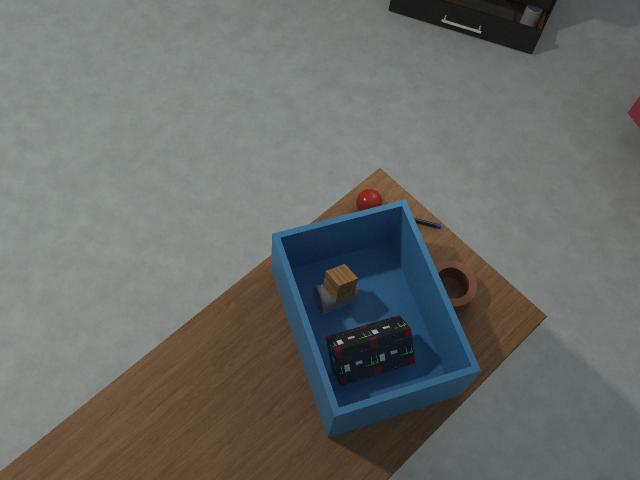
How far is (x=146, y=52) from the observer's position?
9.529 feet

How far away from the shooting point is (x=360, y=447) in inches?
60.34

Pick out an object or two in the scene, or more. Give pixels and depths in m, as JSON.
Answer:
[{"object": "block", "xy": [340, 282], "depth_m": 1.571}]

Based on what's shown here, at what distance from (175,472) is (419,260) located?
2.156ft

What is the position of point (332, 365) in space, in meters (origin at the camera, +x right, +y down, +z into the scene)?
(0.026, 0.264, 1.576)

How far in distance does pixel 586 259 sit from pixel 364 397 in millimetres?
1355

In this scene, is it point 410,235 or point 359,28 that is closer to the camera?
point 410,235

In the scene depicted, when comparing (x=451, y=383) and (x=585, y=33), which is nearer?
(x=451, y=383)

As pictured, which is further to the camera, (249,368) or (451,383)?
(249,368)

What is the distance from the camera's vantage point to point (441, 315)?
5.067 feet

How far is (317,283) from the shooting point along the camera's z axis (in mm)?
1693

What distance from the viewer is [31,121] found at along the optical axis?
8.922 ft

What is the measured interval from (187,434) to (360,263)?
0.54m

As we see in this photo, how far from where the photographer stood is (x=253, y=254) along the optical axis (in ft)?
8.31

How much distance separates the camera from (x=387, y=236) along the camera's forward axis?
5.656 feet

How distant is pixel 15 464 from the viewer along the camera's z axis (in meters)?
1.47

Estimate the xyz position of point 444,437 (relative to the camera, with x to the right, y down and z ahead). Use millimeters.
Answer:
(380, 603, 2289)

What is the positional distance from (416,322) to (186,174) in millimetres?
1279
